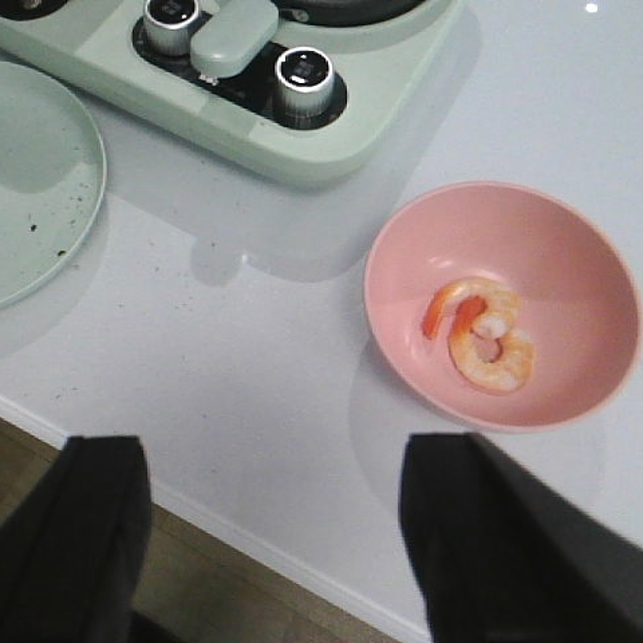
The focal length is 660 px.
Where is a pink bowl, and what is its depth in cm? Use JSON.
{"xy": [507, 233], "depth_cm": 36.7}
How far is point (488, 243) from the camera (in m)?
0.372
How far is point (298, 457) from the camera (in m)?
0.347
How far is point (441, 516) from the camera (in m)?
0.091
